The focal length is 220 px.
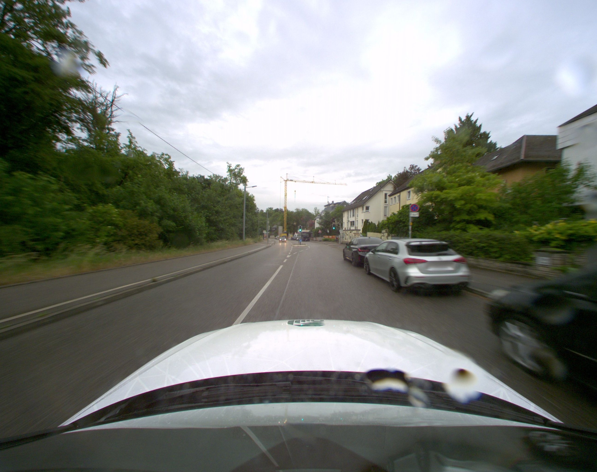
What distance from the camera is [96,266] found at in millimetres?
8657

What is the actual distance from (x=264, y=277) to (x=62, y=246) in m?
8.49

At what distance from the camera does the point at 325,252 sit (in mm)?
19652

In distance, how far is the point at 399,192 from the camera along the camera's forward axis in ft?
110

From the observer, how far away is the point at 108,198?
637 inches

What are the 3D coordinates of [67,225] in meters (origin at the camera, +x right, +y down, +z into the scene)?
(-9.91, -0.36, 9.41)

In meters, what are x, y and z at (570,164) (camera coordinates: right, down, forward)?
(12.56, -3.25, 10.46)

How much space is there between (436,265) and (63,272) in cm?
1126

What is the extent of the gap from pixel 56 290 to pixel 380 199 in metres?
48.0

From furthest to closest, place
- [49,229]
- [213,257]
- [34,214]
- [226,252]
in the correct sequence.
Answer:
[226,252], [213,257], [49,229], [34,214]

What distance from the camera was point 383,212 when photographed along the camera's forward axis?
4694 centimetres

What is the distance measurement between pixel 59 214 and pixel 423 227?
1918 centimetres

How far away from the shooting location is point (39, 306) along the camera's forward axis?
4483mm

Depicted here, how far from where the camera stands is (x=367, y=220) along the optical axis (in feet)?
166

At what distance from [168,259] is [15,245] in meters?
5.52

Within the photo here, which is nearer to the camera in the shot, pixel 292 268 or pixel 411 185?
pixel 292 268

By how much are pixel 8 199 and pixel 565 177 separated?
69.3 feet

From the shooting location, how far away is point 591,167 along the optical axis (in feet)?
31.8

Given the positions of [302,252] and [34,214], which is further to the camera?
[302,252]

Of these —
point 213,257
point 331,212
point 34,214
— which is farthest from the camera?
point 331,212

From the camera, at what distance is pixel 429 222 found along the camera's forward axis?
1526cm

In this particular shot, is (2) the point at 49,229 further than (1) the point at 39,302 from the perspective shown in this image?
Yes

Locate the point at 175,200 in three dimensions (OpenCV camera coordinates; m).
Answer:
(-10.66, -2.85, 18.75)
